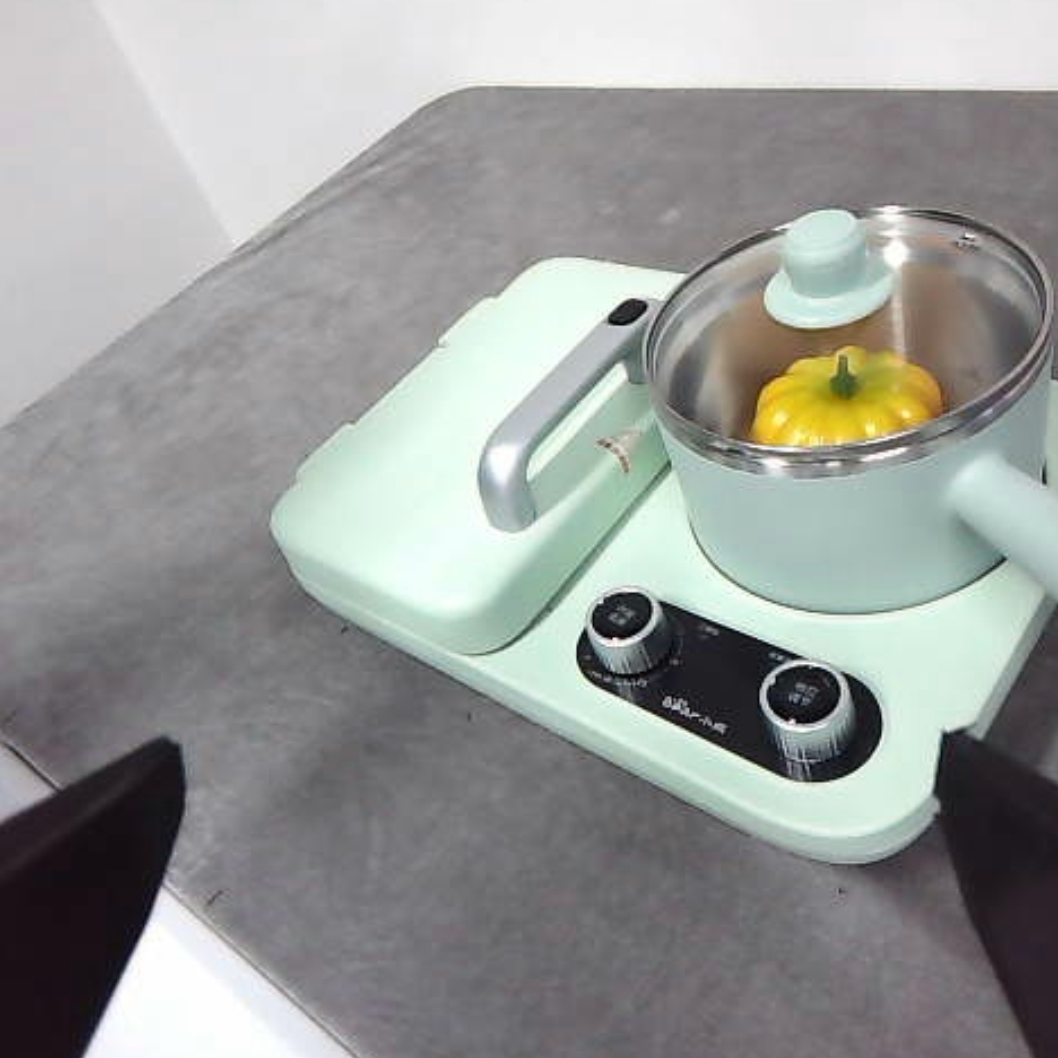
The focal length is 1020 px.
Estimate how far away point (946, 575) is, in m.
0.401
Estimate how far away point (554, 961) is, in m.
0.410
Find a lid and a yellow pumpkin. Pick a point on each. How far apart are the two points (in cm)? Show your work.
Lid: pixel (934, 288), depth ≈ 42.5 cm
Yellow pumpkin: pixel (860, 392), depth ≈ 42.8 cm
Gap in the image plane ≈ 5.2 cm
Depth gap = 42.8 − 42.5 = 0.3 cm
Straight-line distance = √(gap in the image plane² + depth gap²) = √(5.2² + 0.3²) = 5.2 cm
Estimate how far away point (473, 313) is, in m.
0.616
